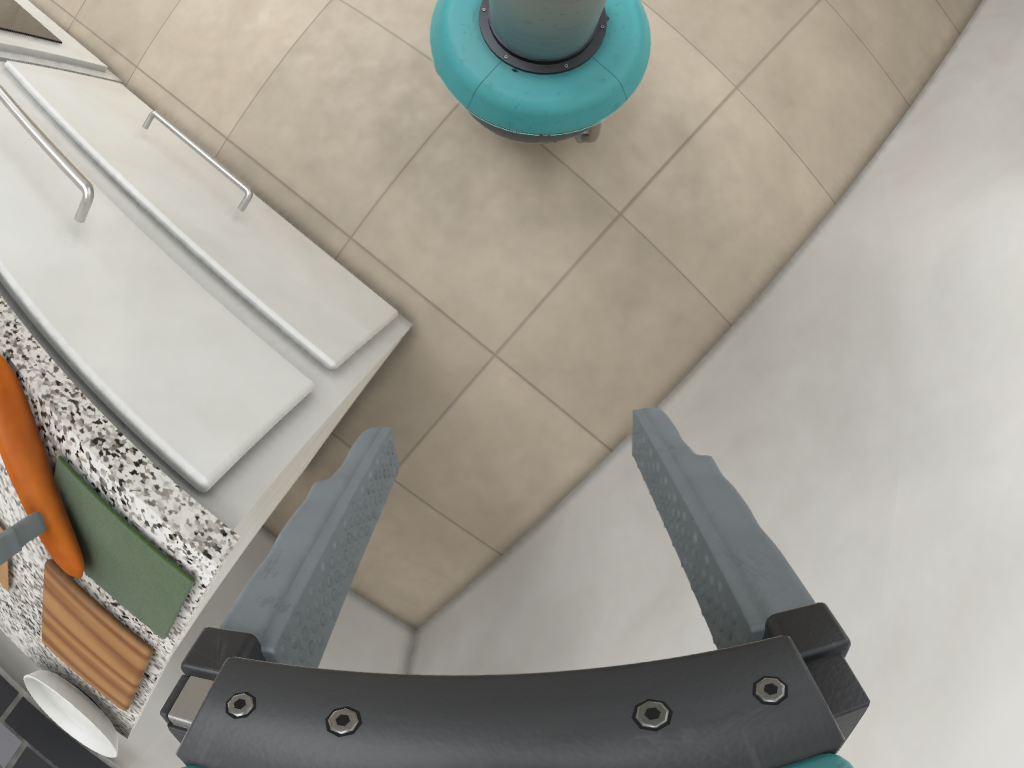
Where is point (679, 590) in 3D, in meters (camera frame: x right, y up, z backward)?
(0.276, -0.340, -0.739)

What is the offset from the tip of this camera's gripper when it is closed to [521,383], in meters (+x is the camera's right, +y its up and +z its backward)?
(0.023, 0.021, -1.052)

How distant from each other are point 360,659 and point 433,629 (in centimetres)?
25.3

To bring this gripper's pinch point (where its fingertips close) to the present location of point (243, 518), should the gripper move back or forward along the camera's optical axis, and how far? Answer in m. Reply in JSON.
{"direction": "forward", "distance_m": 0.234}

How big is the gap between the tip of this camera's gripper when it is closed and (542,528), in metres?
1.20

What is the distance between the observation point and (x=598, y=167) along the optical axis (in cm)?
105.0

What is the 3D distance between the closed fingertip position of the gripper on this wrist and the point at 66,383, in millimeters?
409

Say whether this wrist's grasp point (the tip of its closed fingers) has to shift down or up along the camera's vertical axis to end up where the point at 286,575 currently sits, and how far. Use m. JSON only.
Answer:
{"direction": "down", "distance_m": 0.020}

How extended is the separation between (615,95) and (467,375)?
0.74m

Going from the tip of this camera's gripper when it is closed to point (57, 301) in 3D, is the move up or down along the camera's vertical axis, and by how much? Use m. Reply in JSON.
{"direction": "up", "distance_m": 0.103}

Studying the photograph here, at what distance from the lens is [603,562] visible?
0.97 meters

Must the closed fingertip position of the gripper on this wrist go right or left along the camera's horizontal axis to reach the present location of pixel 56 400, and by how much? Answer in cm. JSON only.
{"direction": "left", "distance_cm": 37.6}

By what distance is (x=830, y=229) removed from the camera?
101.4 cm

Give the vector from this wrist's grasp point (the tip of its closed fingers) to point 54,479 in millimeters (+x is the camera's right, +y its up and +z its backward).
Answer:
(-391, -62, -124)

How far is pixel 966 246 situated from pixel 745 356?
549 millimetres

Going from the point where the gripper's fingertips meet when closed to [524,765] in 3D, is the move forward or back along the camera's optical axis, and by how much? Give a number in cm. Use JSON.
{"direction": "back", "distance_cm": 12.4}

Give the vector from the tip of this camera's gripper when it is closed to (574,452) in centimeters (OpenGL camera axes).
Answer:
(16.2, -15.9, -111.2)

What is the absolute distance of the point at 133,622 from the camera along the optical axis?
1.157ft

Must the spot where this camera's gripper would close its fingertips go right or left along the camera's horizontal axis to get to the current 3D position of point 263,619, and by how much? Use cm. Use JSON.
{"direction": "left", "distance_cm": 4.7}

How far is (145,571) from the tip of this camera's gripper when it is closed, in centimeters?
36.8
